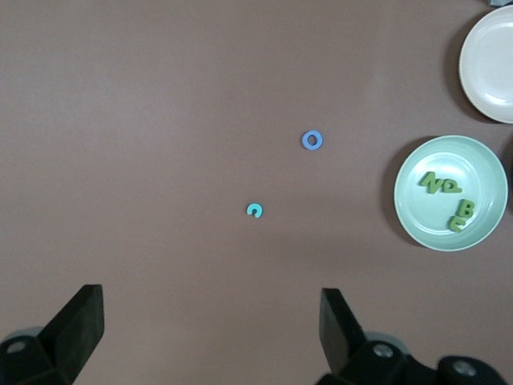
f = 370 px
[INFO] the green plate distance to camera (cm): 64.4
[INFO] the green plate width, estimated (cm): 19.7
